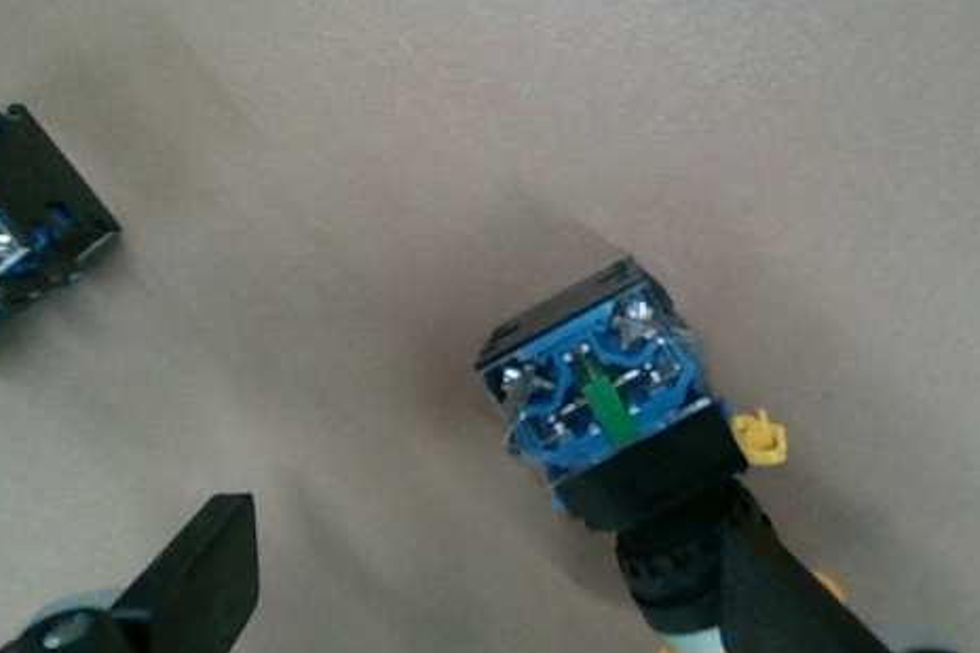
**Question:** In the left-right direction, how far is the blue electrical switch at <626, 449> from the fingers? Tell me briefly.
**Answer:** I'd say 0.9 inches to the right.

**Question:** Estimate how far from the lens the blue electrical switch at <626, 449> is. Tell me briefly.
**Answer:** About 5.3 inches.

